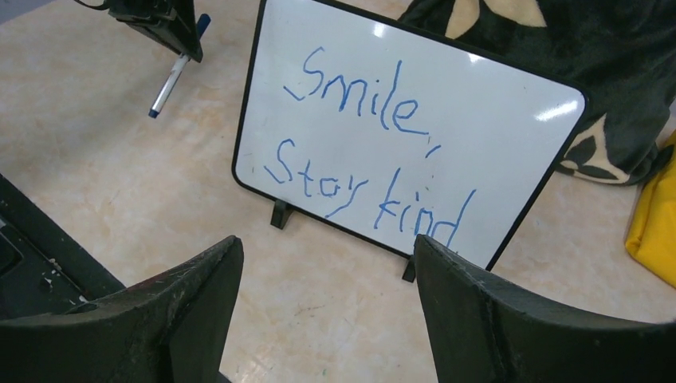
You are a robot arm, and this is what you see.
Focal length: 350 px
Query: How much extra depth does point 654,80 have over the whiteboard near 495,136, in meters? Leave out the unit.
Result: 0.060
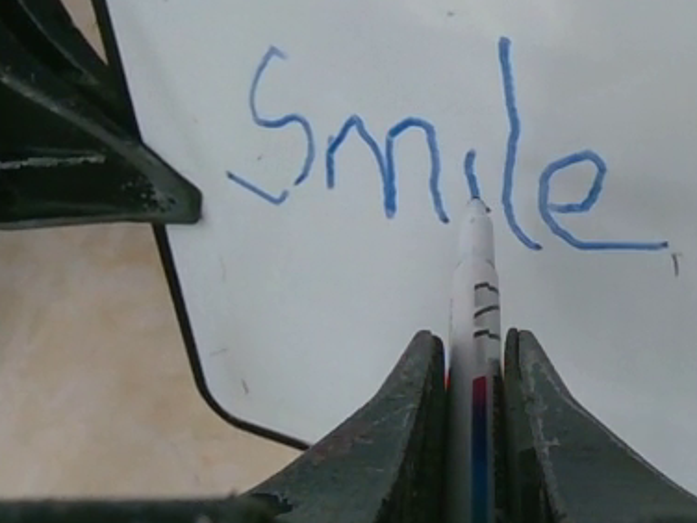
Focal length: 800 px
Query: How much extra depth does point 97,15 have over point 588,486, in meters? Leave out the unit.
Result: 0.198
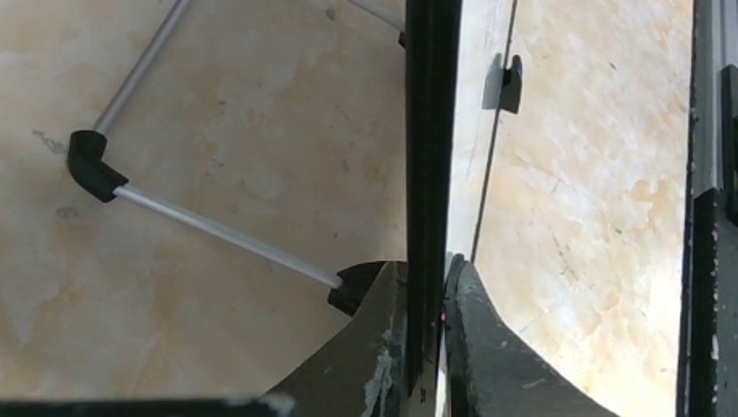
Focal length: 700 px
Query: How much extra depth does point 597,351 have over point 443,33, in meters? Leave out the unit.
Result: 0.261
